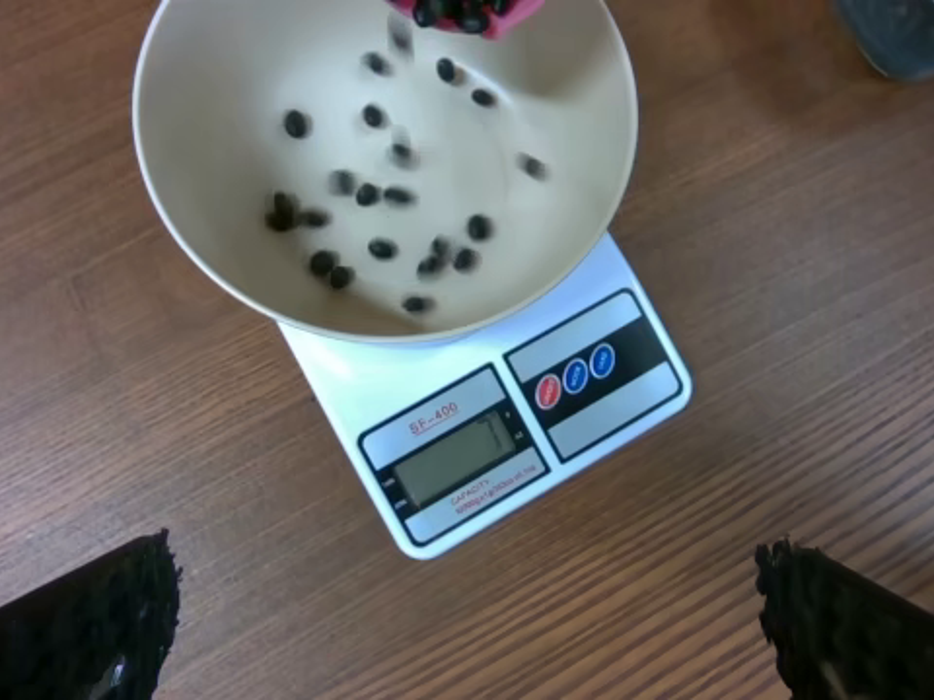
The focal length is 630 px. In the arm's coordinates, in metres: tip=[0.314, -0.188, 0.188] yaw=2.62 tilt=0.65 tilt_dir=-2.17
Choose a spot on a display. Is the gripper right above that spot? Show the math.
Display: pixel (475, 446)
Going straight down, the gripper lands at: (456, 507)
Offset right in the image ≈ 0.008 m
Offset up in the image ≈ 0.026 m
Image right, in the arm's axes = (cos(yaw), sin(yaw)) = (cos(2.62), sin(2.62)) = (-0.867, 0.498)
Image up, in the arm's axes = (-sin(yaw), cos(yaw)) = (-0.498, -0.867)
Move = offset right × image right + offset up × image up = 0.008 × (-0.867, 0.498) + 0.026 × (-0.498, -0.867) = (-0.020, -0.019) m
New position = tip + move = (0.314, -0.188) + (-0.020, -0.019) = (0.294, -0.207) m
Length of the move = √((-0.020)² + (-0.019)²) = 0.028 m
Lined up (within 0.02 m)? 0.028 ≥ 0.02, so no
